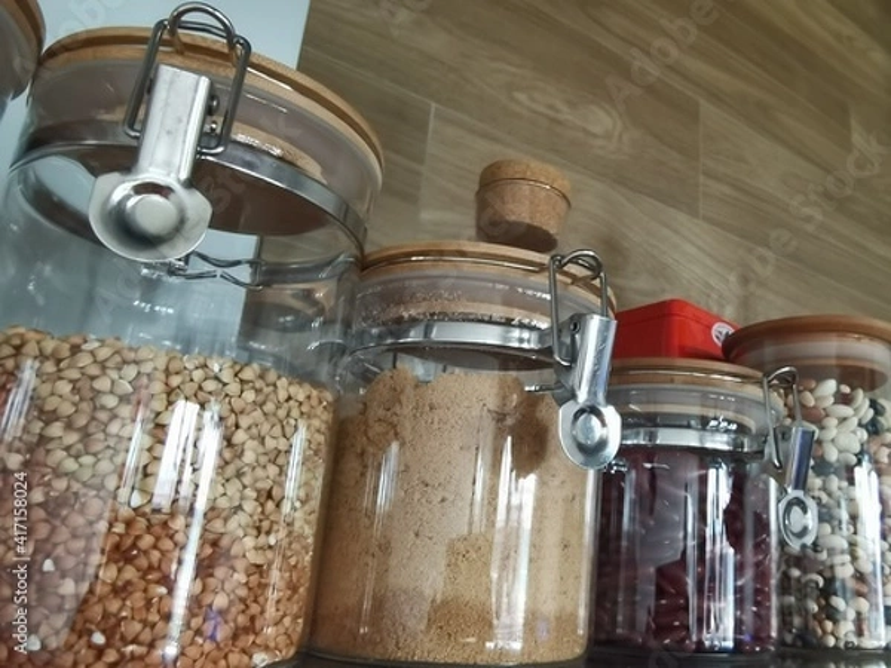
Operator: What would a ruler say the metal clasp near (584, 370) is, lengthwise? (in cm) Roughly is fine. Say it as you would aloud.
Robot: Eight centimetres
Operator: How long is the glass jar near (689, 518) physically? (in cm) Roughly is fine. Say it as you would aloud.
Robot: Thirteen centimetres
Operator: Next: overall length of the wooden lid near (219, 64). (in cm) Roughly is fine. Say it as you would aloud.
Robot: Eleven centimetres
